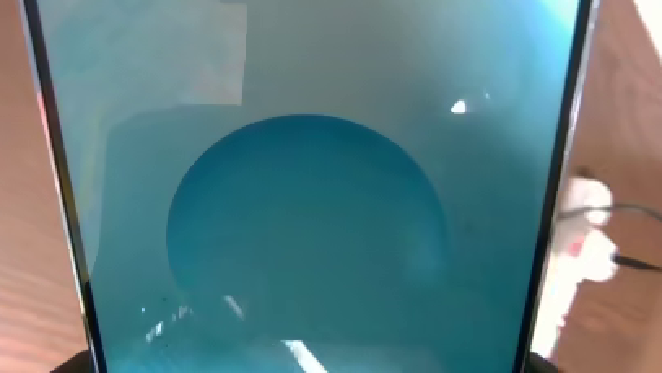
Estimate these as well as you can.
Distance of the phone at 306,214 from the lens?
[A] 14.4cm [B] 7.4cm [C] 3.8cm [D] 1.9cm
B
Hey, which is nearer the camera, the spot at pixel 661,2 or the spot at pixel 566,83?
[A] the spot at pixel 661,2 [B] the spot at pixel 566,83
B
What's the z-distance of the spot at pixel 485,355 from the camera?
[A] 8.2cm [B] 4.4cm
A
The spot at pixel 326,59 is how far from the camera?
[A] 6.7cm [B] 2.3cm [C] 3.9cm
A
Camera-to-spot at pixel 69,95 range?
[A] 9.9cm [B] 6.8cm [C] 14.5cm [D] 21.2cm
B
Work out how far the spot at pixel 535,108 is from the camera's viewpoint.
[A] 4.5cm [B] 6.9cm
B
